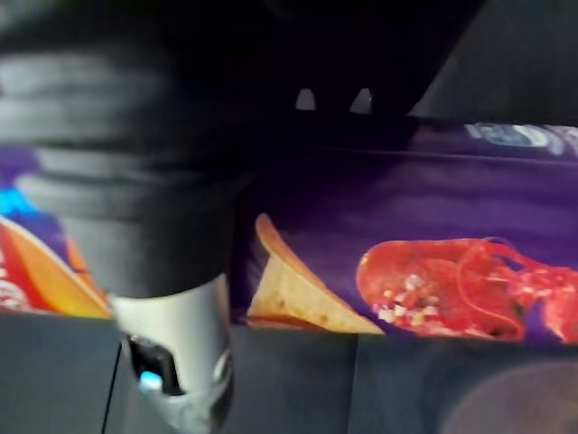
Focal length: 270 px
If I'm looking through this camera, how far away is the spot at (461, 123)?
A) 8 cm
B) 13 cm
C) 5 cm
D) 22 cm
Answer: A) 8 cm
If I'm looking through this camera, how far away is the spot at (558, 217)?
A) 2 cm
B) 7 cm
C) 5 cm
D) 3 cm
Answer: B) 7 cm
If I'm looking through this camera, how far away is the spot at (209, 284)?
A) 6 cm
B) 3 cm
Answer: A) 6 cm
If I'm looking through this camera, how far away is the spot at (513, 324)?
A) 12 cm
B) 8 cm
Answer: B) 8 cm
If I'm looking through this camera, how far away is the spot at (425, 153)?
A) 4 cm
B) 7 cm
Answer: B) 7 cm
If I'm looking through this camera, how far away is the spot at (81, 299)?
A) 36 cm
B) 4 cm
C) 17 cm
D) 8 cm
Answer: D) 8 cm
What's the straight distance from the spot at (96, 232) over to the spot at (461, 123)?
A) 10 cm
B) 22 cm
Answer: A) 10 cm
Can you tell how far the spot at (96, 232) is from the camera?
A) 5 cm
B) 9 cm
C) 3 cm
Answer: A) 5 cm
